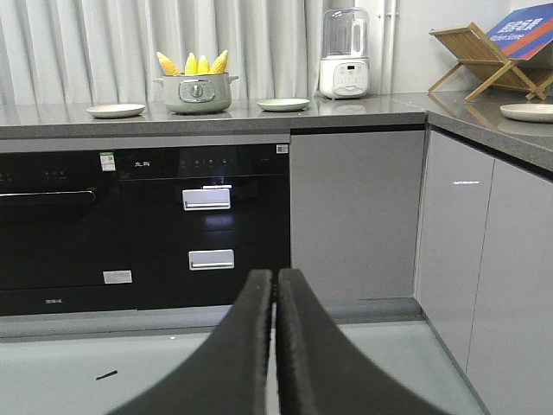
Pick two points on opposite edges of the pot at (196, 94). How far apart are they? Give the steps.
Actual size ≈ 12.6 cm
Edge pixels: (195, 75), (197, 113)
Size in the image = √((197 - 195)² + (113 - 75)²) = 38 px
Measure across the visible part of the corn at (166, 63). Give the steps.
Actual size ≈ 9.3 cm
Edge pixels: (159, 52), (173, 74)
Size in the image = √((173 - 159)² + (74 - 52)²) = 26 px
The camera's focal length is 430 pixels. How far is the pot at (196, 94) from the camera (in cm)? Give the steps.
Distance from the camera = focal length · actual size / size in the image = 430 · 12.6 / 38 = 142.6 cm
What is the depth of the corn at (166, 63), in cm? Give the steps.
Distance from the camera = focal length · actual size / size in the image = 430 · 9.3 / 26 = 153.8 cm
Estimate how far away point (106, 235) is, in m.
1.516
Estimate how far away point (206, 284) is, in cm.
160.7
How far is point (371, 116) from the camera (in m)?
1.415
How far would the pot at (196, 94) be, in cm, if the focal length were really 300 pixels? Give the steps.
Distance from the camera = focal length · actual size / size in the image = 300 · 12.6 / 38 = 99.5 cm
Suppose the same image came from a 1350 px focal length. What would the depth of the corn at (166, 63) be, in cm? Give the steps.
Distance from the camera = focal length · actual size / size in the image = 1350 · 9.3 / 26 = 482.9 cm
